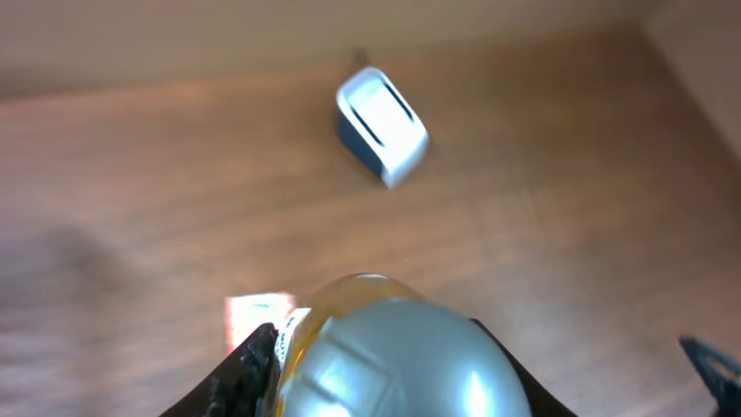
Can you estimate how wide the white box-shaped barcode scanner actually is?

0.099 m

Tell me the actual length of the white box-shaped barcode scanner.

Somewhere around 0.146 m.

